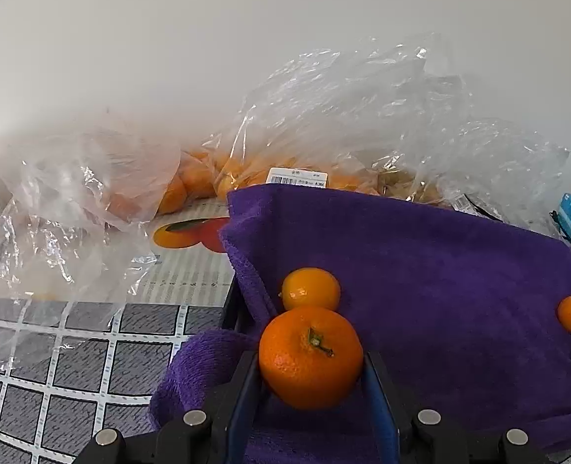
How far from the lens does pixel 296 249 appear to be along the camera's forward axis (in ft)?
0.745

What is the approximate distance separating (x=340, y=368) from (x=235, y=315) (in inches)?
2.69

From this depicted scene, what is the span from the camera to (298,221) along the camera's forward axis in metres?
0.243

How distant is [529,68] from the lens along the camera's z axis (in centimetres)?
29.4

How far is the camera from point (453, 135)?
30.8 centimetres

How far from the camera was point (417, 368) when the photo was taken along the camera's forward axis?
14.9cm

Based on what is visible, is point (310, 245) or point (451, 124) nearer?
point (310, 245)

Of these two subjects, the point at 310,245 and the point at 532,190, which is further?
the point at 532,190

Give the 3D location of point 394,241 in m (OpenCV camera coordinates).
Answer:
(0.092, 0.006, 0.247)

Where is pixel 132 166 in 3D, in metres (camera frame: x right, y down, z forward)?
(-0.136, -0.062, 0.243)

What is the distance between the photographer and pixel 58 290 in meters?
0.170

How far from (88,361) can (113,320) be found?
31mm

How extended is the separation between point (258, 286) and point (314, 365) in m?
0.073

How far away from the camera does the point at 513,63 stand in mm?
294

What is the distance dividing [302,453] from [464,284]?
19.0cm

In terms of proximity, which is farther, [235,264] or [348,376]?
[235,264]

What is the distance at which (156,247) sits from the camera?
0.240m

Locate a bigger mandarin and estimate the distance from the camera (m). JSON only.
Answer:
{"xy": [310, 362], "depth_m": 0.095}
